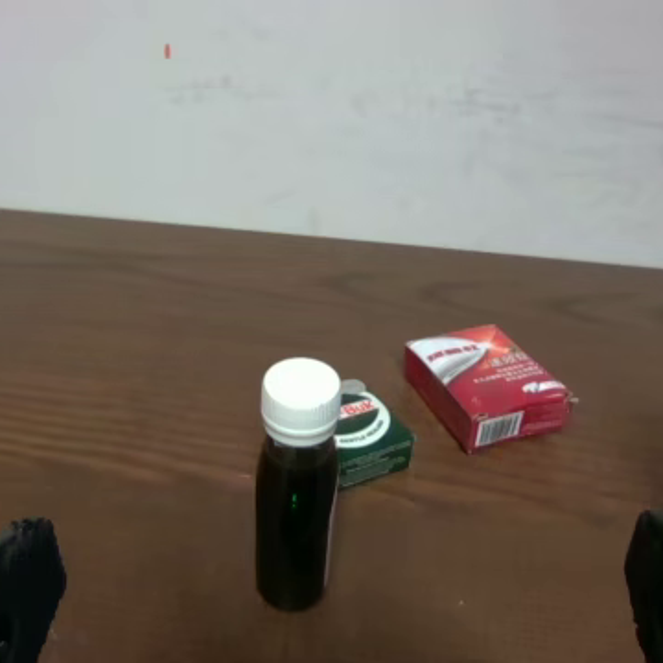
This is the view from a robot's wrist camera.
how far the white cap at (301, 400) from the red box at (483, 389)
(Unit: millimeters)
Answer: About 178 mm
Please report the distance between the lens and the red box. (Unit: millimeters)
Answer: About 357 mm
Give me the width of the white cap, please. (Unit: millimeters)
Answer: About 28 mm
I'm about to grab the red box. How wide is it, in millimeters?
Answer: About 85 mm
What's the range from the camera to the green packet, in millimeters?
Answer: About 323 mm
